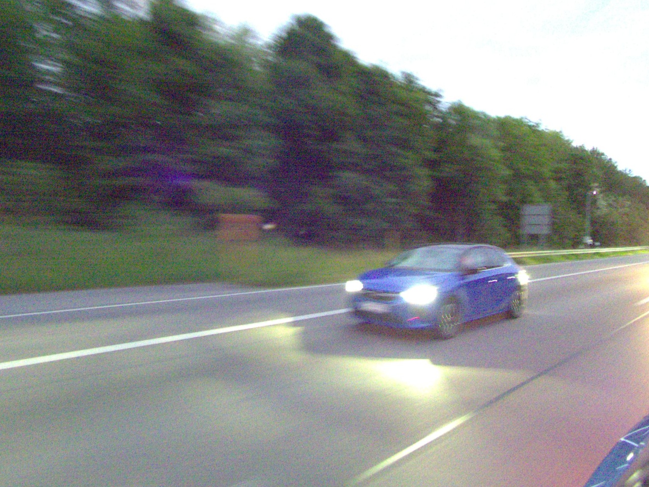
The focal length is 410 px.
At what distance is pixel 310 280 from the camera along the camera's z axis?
44.8ft

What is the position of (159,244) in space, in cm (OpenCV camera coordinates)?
(-620, 4, 1503)

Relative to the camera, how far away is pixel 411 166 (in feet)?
102

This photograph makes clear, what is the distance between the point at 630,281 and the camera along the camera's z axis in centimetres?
1502

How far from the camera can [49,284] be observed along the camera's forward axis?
10.7 m

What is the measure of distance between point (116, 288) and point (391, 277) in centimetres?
850

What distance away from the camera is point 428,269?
6900mm

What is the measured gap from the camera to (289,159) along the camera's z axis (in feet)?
98.1

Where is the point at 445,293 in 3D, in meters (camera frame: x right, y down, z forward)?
(1.81, 0.72, 6.20)

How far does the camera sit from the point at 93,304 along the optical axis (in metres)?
8.92

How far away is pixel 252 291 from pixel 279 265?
2823 mm

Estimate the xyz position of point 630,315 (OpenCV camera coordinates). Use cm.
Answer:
(590, 135, 815)

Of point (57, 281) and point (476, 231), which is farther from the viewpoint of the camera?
point (476, 231)

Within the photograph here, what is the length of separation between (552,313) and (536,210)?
2828 centimetres

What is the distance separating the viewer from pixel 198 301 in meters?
9.58

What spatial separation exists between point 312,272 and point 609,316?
8764mm

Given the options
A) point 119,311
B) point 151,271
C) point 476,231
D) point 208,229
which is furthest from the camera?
point 476,231

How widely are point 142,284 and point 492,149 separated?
1281 inches

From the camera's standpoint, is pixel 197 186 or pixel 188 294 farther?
pixel 197 186

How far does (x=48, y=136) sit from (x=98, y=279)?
17.5 meters

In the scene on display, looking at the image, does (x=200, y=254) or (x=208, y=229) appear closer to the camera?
(x=200, y=254)

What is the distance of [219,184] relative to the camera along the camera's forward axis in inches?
853

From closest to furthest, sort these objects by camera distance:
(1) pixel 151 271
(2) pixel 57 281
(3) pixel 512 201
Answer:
(2) pixel 57 281 → (1) pixel 151 271 → (3) pixel 512 201
